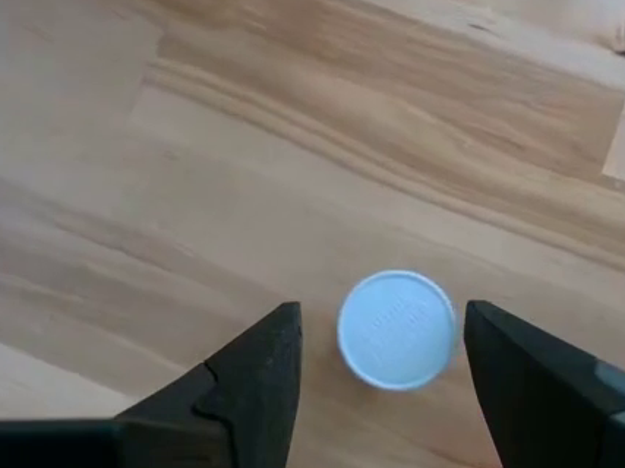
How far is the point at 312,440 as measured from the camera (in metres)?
0.164

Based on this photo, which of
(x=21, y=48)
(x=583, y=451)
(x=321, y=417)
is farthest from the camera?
(x=21, y=48)

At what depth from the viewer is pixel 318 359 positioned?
0.549 feet

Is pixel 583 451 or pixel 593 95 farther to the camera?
pixel 593 95

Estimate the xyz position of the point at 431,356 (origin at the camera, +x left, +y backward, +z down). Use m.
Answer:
(-0.025, -0.099, 0.026)

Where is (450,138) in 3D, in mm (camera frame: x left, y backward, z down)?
(-51, -174, -36)

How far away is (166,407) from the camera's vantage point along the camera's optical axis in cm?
6.2

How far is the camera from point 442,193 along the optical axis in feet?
0.562

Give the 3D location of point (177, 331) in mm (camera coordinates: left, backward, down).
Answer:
(47, -172, 35)

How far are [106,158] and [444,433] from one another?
0.158 meters

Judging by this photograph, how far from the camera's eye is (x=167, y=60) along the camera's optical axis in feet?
0.604

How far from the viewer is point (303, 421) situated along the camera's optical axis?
6.49 inches

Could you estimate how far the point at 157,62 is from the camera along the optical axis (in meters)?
0.184

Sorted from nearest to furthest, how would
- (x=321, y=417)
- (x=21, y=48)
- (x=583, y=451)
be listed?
(x=583, y=451) → (x=321, y=417) → (x=21, y=48)

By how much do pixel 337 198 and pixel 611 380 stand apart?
0.119 metres

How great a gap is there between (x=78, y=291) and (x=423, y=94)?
146 mm

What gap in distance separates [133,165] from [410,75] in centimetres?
10.9

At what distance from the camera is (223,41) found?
0.184m

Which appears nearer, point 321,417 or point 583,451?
point 583,451

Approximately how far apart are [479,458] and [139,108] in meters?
0.177

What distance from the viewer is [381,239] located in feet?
0.561

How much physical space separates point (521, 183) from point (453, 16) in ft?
0.229
